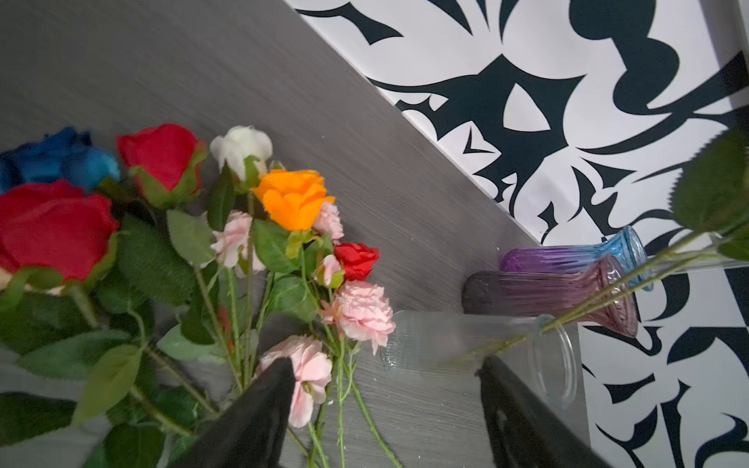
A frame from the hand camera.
Q: Please say whether the big leaf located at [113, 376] appears left or right of the pink ruffled bloom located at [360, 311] in the photo.
A: left
Q: which direction does the thick green flower stem located at [136, 394] need to be dragged to reach the pink ruffled bloom, right or left?
A: right
Q: Moving the long stem located at [199, 275] horizontally to reach the pink ruffled bloom: right or left?
A: right
Q: Is the long stem located at [199, 275] down or up from the big leaf, going by the image?
A: up
Q: Compared with the pink ruffled bloom, is the big leaf closer to the camera or farther from it?
A: closer
Q: To bring the pink ruffled bloom over to the thick green flower stem located at [136, 394], does the robot need to move it down or up in the image?
A: down
